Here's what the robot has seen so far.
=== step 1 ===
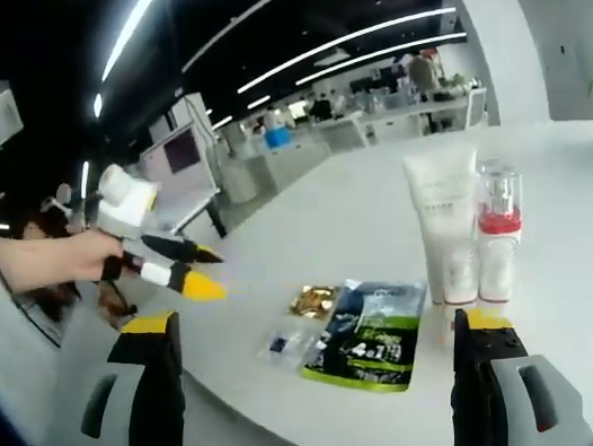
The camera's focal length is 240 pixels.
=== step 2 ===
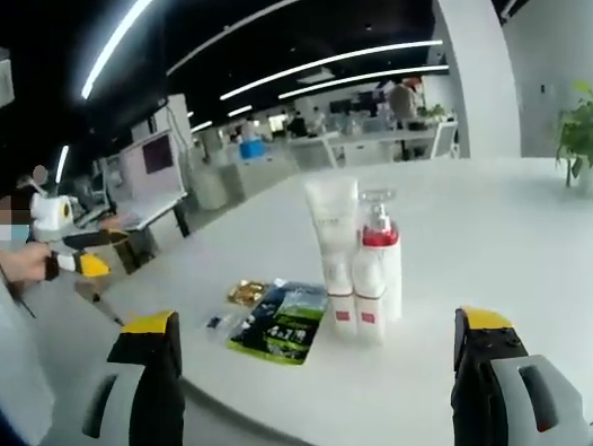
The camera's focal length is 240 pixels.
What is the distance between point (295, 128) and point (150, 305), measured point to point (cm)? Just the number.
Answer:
498.8
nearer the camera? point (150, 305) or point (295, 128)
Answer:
point (150, 305)
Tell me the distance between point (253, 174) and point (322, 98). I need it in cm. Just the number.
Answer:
283.6
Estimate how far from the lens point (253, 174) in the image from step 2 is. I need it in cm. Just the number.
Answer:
307.2
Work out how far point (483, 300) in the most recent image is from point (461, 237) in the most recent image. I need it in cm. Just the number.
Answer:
18.4
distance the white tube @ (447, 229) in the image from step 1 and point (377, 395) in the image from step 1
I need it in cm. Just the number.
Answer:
16.8
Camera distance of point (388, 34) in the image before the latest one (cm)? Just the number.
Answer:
341.6
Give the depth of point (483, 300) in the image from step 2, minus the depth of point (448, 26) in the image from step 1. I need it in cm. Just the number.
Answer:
-259.3
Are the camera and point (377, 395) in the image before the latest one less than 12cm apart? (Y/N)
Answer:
N
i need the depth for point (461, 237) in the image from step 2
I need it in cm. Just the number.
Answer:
38.6
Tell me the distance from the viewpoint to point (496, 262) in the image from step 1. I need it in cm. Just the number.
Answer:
11.7
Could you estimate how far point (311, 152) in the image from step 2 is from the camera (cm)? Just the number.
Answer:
223.8
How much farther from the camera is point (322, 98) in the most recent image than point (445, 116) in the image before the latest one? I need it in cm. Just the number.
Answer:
154.7
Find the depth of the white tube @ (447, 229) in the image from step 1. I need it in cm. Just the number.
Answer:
16.6
